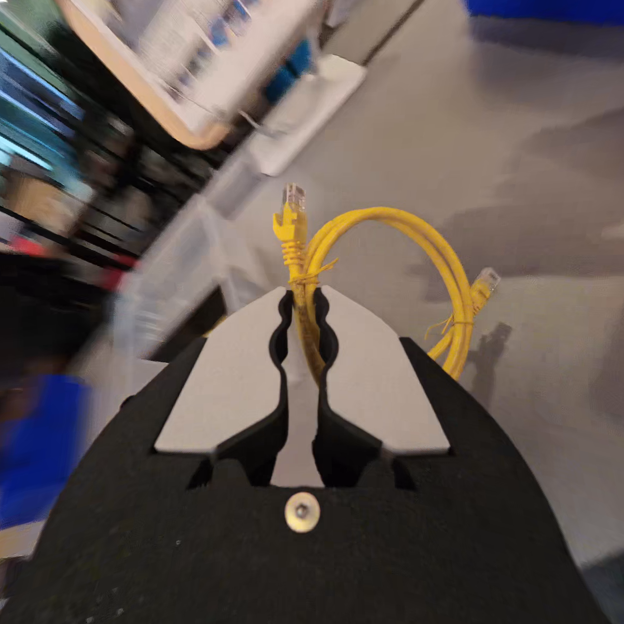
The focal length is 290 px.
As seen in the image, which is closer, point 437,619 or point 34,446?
point 437,619

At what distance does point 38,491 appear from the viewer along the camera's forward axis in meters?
0.60

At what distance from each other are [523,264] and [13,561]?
0.95 metres

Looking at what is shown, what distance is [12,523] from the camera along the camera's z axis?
0.64 meters

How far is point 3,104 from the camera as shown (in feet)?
12.98

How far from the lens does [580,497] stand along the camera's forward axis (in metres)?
0.17

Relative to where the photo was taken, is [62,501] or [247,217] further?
[247,217]

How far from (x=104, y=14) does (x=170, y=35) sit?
0.273 ft

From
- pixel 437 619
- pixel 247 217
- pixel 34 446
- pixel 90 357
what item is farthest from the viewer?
pixel 90 357

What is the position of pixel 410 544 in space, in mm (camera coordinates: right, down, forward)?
(15, 36, 46)

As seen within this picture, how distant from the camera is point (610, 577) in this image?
158 millimetres

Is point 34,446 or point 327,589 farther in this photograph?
point 34,446

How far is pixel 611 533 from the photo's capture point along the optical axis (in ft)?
0.53

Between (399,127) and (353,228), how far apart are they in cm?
14.7

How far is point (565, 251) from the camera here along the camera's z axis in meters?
0.22

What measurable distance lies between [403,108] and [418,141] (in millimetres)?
71

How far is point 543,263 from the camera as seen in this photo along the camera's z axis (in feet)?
0.74

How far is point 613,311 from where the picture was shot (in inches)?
7.59

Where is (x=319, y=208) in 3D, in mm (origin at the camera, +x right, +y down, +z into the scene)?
(10, -148, 408)

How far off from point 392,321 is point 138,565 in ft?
0.86

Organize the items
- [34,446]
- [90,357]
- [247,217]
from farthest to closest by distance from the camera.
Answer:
[90,357] > [34,446] > [247,217]

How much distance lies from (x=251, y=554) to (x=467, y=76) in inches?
18.18

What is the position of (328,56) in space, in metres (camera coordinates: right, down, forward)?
(0.031, -0.479, 0.537)
